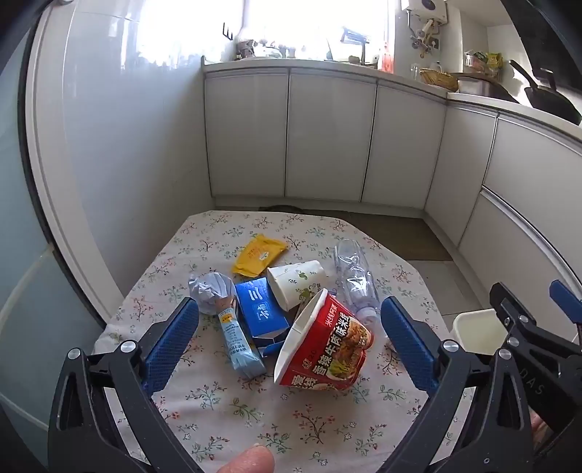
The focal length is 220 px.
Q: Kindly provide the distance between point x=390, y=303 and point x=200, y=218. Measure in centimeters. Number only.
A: 59.0
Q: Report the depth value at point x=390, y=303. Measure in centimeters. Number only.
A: 9.9
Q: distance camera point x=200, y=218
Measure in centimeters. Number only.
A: 59.8
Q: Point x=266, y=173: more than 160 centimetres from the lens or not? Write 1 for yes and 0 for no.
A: 0
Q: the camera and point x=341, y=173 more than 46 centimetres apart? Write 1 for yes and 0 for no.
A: 1
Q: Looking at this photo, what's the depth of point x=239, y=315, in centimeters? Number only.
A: 31.7
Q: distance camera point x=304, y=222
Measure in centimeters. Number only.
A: 58.6
